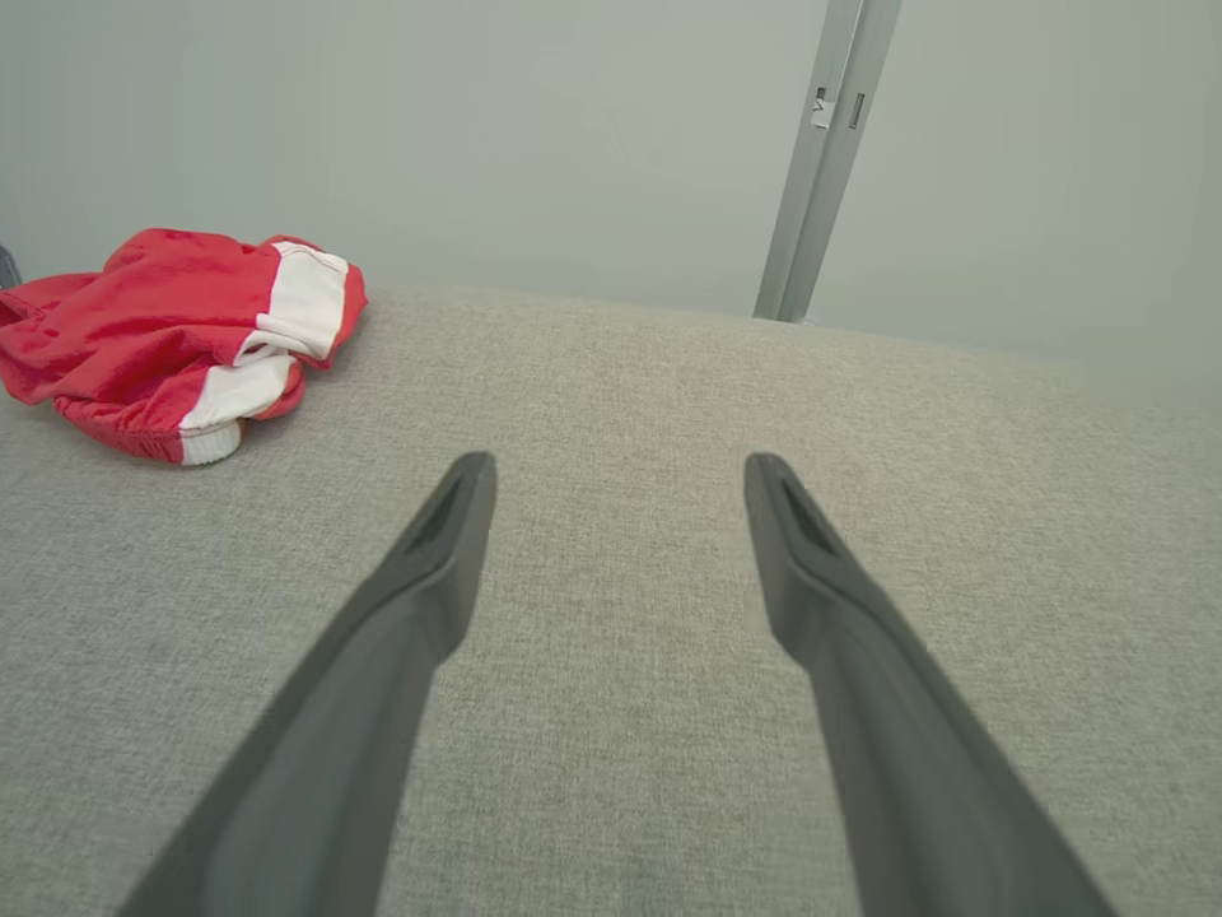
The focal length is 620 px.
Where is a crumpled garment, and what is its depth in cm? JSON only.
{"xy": [168, 331], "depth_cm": 26.0}
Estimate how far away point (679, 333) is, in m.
0.419
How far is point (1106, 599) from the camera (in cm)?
24.2
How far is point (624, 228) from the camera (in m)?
0.731
